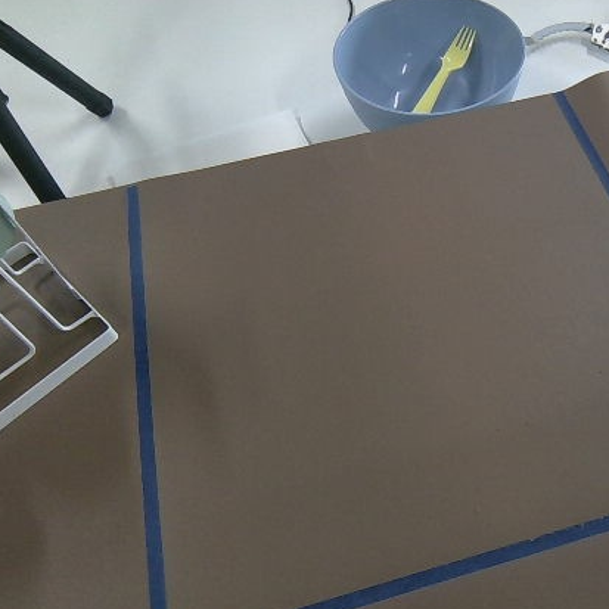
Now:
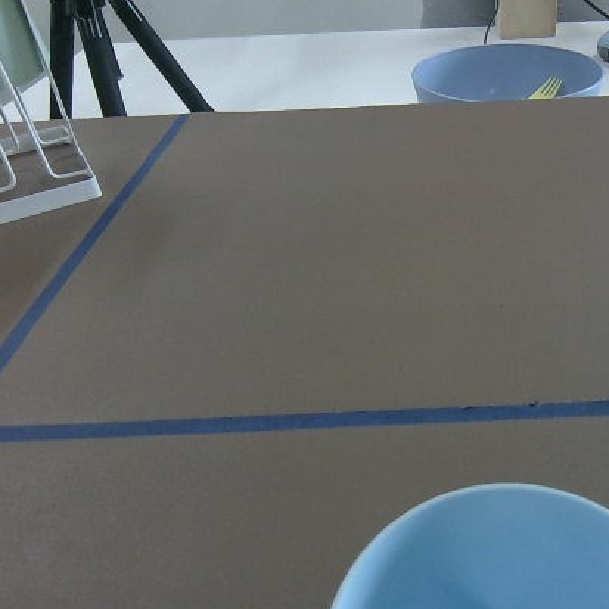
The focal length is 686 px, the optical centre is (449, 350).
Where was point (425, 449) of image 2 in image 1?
[517, 586]
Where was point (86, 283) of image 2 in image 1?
[174, 463]
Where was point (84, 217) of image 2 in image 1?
[120, 371]
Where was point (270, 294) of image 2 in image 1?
[339, 444]
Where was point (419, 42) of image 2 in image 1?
out of view
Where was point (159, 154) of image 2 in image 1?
[139, 258]
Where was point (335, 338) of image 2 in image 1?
[412, 486]
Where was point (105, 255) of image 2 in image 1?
[170, 422]
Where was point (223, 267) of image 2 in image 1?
[284, 419]
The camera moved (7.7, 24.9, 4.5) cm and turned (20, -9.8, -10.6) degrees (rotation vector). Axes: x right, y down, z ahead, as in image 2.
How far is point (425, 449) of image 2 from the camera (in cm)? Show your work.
Match in image 1: (517, 586)
Lens distortion: small
With the camera's turn undone = (517, 586) rotated by (-20, 9.8, 10.6) degrees = (586, 942)
Disparity in y = 942 − 449 = 493 px
Pixels from centre = 942 − 350 = 592 px
Depth = (focal length × move down − pixels from centre × move ahead) ÷ disparity = (686 × 24.9 − 592 × 4.5) ÷ 493 = (17081.4 − 2664) ÷ 493 = 14417.4 ÷ 493 = 29.2 cm
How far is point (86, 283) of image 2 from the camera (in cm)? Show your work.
Match in image 1: (174, 463)
Lens distortion: small
With the camera's turn undone = (174, 463) rotated by (-20, 9.8, 10.6) degrees = (241, 671)
Disparity in y = 671 − 283 = 388 px
Pixels from centre = 671 − 350 = 321 px
Depth = (focal length × move down − pixels from centre × move ahead) ÷ disparity = (686 × 24.9 − 321 × 4.5) ÷ 388 = (17081.4 − 1444.5) ÷ 388 = 15636.9 ÷ 388 = 40.3 cm
